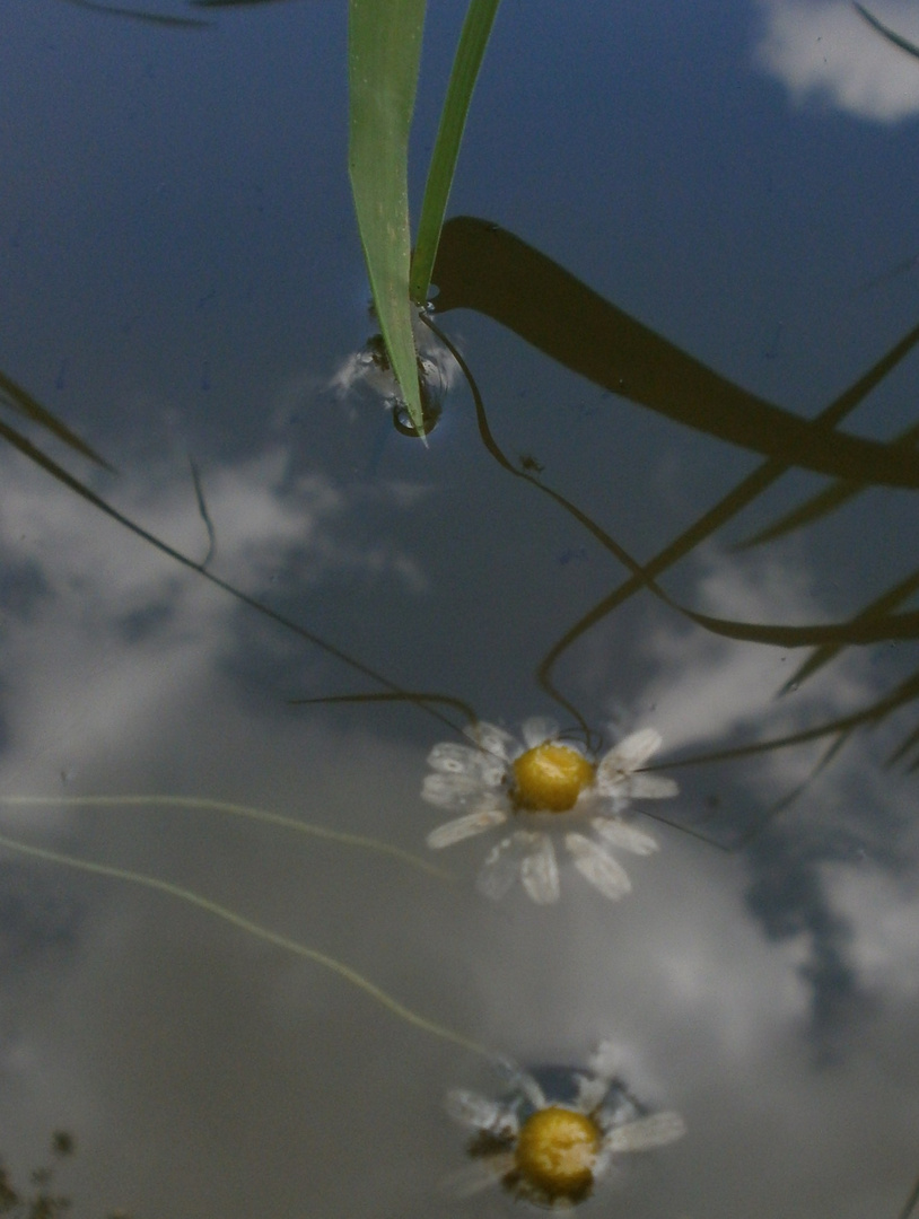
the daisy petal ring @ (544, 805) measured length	24mm.
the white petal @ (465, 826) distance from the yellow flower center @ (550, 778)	9mm.
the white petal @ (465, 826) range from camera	167mm.
